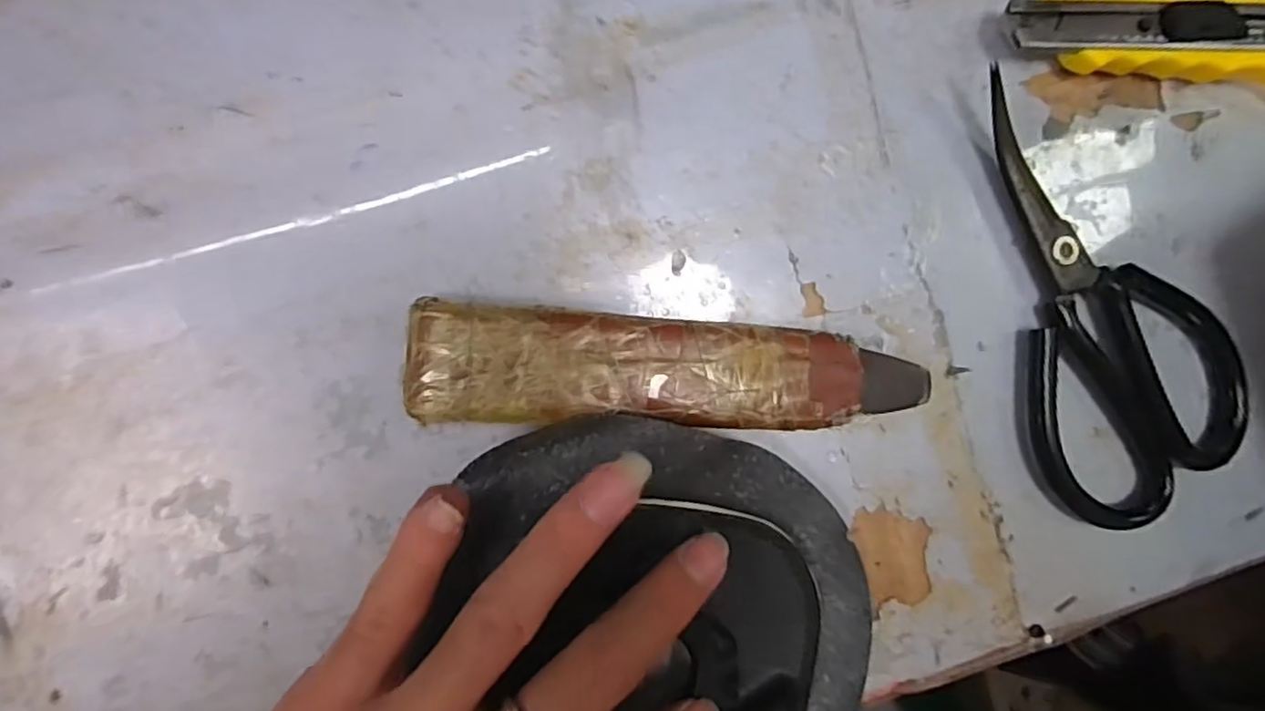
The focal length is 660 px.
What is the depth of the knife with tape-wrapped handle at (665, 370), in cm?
23.5
